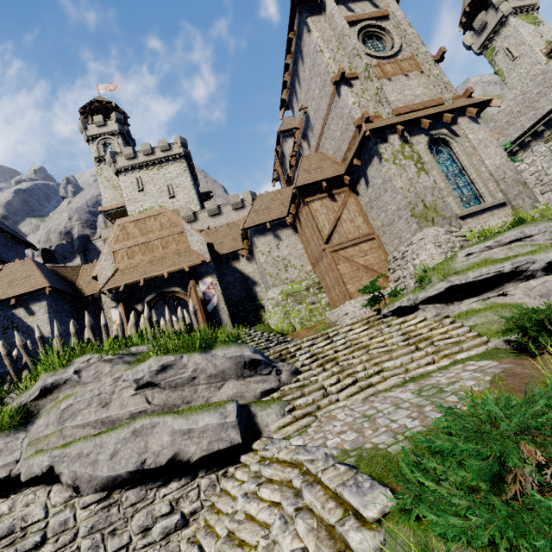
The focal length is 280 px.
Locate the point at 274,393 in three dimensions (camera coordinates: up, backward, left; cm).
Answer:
(-360, -844, 4)

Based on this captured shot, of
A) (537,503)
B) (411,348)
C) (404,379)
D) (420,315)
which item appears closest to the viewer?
(537,503)

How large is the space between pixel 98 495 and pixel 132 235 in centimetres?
1382

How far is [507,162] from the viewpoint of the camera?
12.9 meters

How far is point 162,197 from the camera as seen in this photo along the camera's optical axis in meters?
39.7

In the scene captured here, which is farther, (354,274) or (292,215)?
(292,215)

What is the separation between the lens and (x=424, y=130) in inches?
516

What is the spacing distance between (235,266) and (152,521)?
15.0m

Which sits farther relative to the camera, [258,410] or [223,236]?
[223,236]

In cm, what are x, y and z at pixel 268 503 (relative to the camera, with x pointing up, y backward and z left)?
(-418, -508, 13)

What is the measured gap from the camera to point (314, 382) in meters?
8.74

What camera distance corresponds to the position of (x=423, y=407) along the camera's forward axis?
5.39 metres

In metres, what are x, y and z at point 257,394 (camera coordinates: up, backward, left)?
(-3.50, -8.16, 0.55)

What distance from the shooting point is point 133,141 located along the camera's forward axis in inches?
1993

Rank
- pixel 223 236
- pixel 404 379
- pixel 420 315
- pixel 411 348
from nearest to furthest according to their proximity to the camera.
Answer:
pixel 404 379
pixel 411 348
pixel 420 315
pixel 223 236

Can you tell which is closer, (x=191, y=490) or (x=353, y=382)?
(x=191, y=490)

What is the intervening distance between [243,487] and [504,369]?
5.99 m

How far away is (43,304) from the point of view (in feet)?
50.0

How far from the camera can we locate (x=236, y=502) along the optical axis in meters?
5.62

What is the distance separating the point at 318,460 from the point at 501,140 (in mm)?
28639

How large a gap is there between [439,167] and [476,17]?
5513 cm

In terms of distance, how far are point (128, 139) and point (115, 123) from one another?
3269 millimetres

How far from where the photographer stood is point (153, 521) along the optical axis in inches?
248
